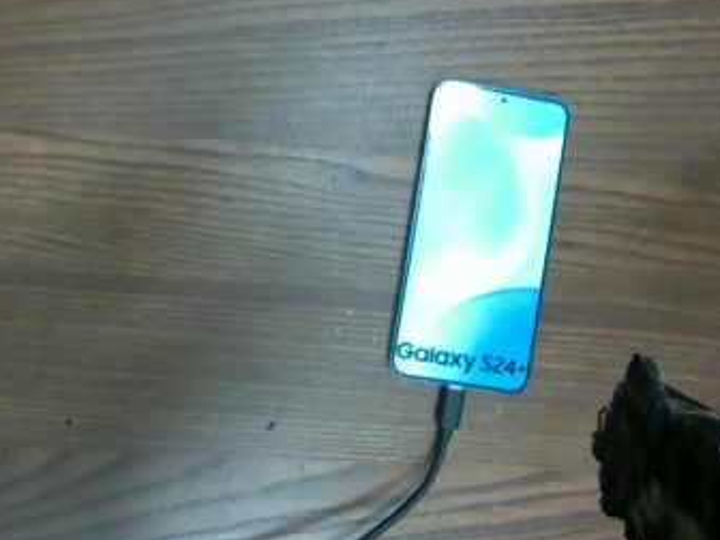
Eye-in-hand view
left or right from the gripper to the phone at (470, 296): right
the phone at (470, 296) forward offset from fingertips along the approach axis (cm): 23.0
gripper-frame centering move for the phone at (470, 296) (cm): 9.6 right, 15.2 down
